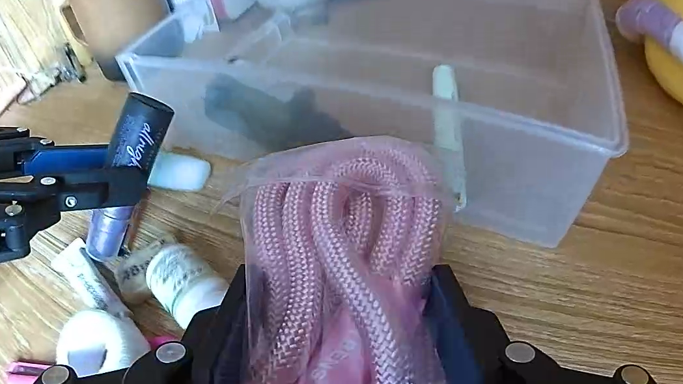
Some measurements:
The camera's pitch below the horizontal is 49 degrees.
